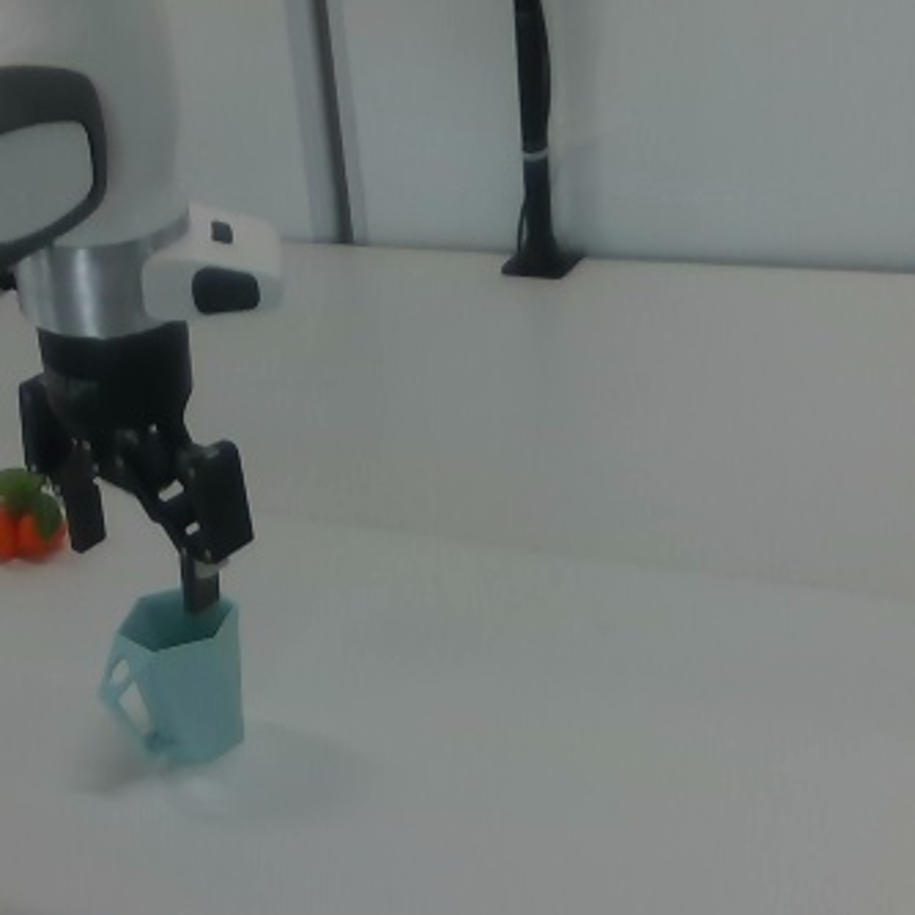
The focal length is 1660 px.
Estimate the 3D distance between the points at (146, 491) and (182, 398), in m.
0.052
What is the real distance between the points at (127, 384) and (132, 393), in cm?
0.5
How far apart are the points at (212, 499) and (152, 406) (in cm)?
5.4
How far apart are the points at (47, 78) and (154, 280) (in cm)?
11.4
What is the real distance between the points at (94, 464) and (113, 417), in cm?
6.8
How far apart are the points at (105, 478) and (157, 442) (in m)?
0.058
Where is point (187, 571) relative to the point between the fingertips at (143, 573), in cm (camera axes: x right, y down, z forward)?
2.8, 0.0, -5.2
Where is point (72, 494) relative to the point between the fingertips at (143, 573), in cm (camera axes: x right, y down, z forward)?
-3.9, -4.4, -0.2
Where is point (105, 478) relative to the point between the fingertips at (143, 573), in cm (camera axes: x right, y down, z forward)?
-1.6, -5.0, -4.1
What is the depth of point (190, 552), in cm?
85.4
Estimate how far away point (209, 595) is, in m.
0.876
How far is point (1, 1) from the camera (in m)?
0.679
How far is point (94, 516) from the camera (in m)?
0.935
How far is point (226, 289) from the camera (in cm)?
78.3
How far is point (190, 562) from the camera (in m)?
0.865
